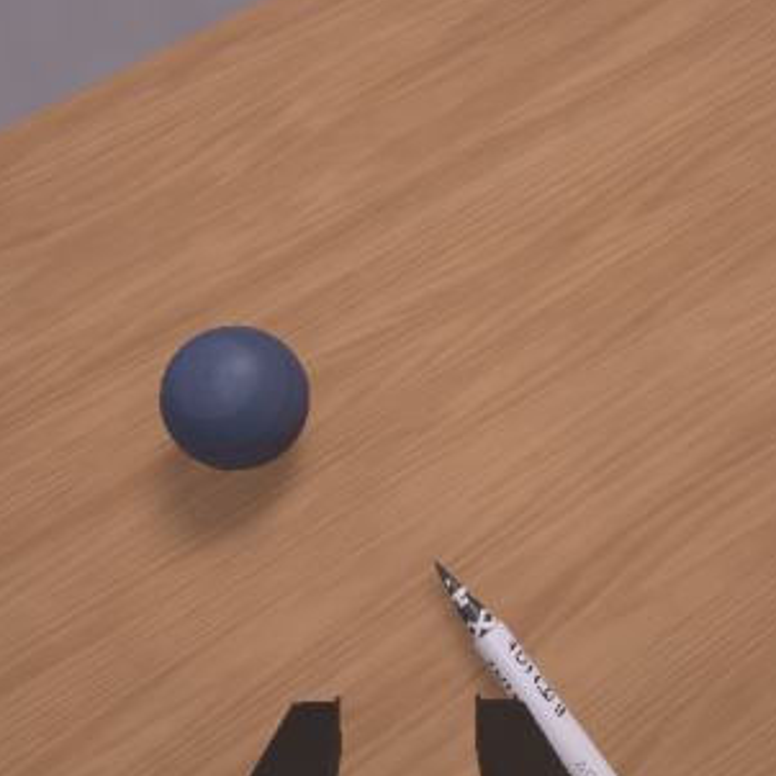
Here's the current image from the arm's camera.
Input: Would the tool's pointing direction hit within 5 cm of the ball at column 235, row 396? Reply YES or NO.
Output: NO.
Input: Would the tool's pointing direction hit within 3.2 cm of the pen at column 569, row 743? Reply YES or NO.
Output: NO.
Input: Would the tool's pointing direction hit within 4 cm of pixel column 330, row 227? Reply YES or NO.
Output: NO.
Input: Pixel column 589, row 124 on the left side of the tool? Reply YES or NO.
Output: NO.
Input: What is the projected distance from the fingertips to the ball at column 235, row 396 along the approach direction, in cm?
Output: 5 cm.
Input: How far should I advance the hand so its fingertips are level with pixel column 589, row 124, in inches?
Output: 5 in.
